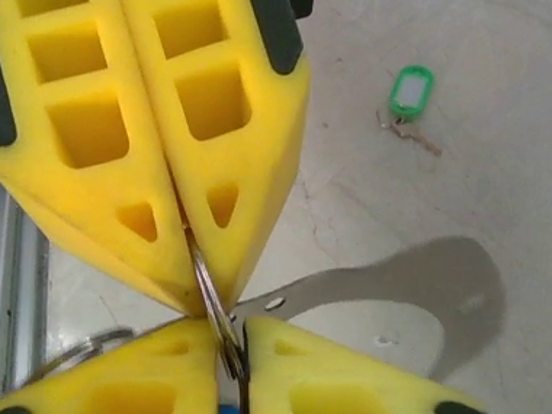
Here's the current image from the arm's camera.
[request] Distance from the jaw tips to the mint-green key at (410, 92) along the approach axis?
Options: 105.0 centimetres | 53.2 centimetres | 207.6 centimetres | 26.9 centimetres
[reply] 26.9 centimetres
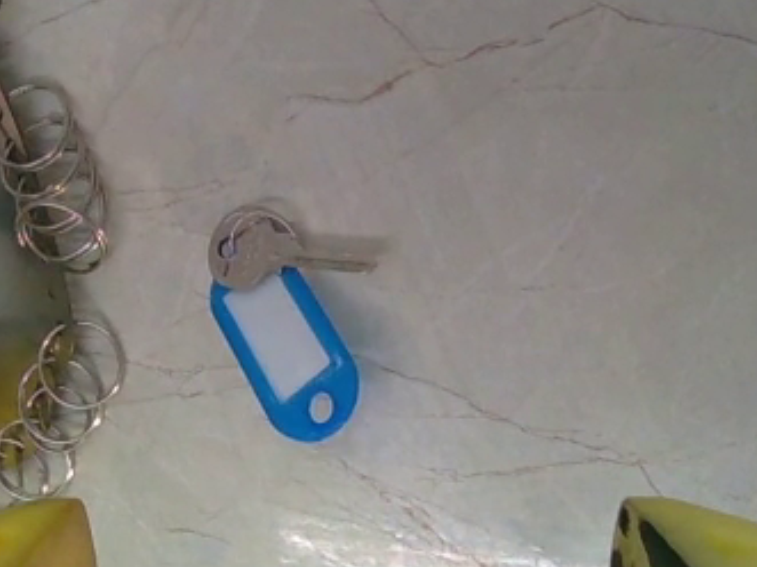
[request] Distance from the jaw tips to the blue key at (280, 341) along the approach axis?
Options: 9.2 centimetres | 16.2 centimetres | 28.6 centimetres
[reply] 9.2 centimetres
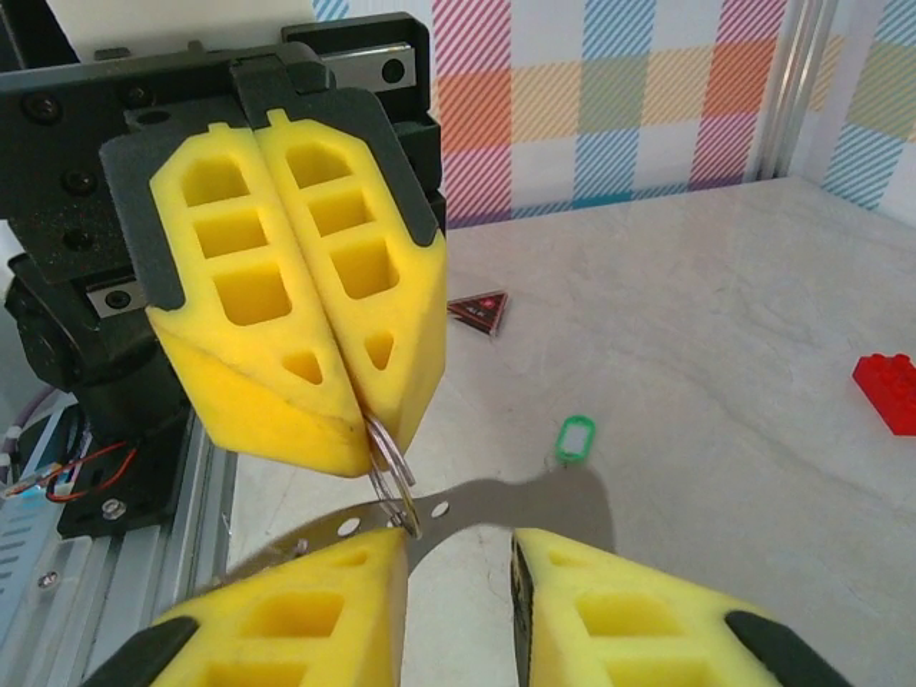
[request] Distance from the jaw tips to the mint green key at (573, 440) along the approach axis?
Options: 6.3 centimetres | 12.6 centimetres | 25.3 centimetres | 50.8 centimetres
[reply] 25.3 centimetres
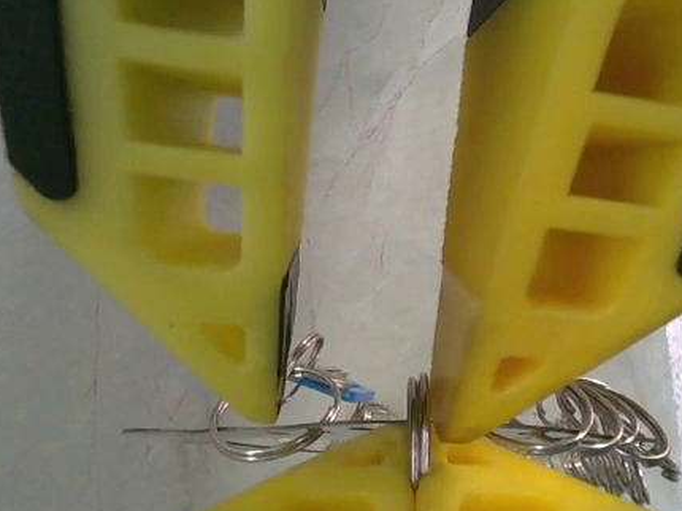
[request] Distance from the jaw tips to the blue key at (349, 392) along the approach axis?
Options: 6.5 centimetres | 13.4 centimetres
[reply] 13.4 centimetres
